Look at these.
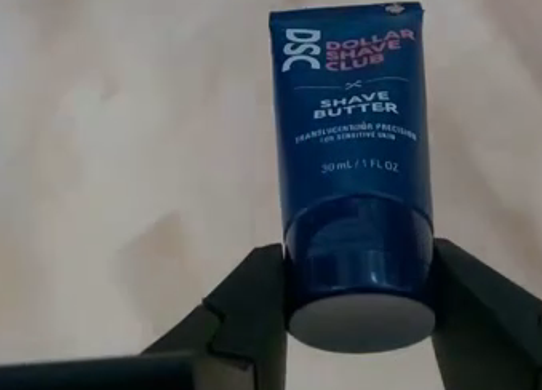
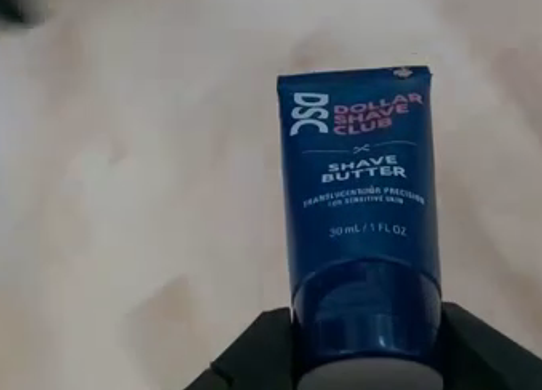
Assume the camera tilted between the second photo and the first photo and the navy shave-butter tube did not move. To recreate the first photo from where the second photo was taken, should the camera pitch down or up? down
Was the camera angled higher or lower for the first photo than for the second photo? lower
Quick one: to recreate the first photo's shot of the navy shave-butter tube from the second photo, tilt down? yes
